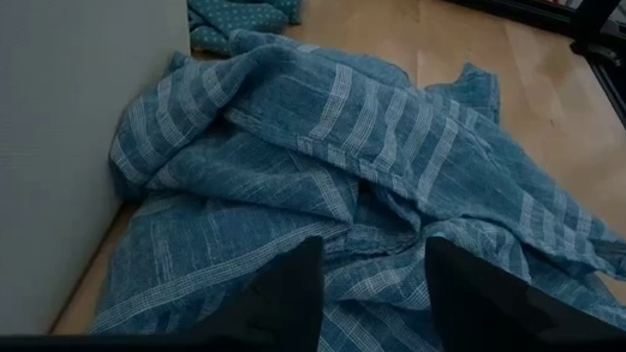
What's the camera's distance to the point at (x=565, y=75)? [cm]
About 47.4 centimetres.

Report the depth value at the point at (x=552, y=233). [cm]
About 20.0 centimetres.

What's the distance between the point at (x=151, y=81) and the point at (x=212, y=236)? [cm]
About 12.3 centimetres.

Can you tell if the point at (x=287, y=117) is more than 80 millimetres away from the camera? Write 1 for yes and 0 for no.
1

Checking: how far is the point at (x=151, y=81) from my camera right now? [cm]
About 24.0 centimetres.

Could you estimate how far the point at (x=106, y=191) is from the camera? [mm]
About 213 millimetres.

